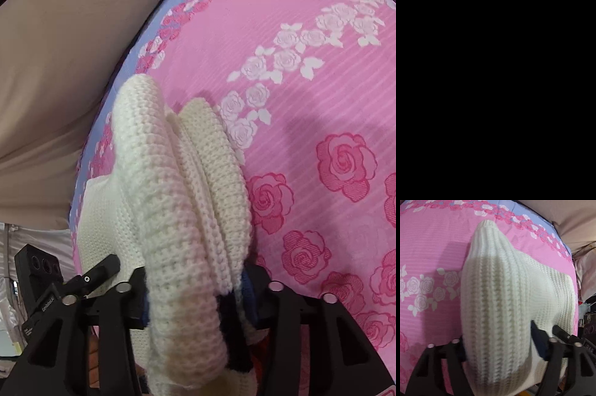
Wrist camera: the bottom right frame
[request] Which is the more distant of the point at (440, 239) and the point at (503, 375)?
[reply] the point at (440, 239)
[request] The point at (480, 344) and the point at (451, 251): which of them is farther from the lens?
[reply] the point at (451, 251)
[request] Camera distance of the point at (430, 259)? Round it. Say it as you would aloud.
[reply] thirteen centimetres
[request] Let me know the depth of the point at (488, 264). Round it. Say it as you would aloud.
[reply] eight centimetres
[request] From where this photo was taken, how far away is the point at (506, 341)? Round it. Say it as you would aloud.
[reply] seven centimetres
